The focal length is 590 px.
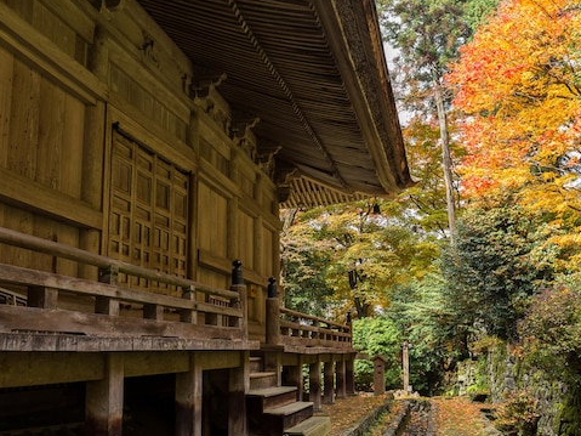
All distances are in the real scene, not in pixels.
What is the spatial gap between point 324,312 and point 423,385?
19.5ft

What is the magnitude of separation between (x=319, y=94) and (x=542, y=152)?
10.1m

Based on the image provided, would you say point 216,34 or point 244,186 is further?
point 244,186

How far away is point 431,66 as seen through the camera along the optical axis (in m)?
31.4

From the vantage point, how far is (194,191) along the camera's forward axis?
9.38 m

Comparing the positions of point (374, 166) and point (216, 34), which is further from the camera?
point (374, 166)

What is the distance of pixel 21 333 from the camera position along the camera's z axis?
3.74 meters

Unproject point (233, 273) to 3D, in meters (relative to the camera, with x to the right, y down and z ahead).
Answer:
(-0.85, 0.83, 8.78)

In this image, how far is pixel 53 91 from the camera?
6149mm

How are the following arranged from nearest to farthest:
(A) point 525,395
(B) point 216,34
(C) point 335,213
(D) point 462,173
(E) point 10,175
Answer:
1. (E) point 10,175
2. (B) point 216,34
3. (A) point 525,395
4. (D) point 462,173
5. (C) point 335,213

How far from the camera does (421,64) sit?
32740mm

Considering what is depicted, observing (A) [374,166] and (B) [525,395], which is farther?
(B) [525,395]

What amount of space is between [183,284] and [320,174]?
28.5 ft

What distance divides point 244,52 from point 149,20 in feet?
4.56

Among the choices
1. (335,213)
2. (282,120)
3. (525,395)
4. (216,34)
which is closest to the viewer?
(216,34)

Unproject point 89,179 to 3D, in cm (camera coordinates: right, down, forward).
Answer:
(-227, -44, 659)

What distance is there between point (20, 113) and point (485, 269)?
15510 millimetres

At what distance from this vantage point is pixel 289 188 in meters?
15.1

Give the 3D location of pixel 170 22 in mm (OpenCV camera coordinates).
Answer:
(-1702, -2764, 8354)

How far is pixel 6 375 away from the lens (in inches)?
157

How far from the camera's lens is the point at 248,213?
1245 centimetres

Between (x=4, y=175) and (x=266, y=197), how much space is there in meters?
8.98

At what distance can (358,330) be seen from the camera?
26.4 meters
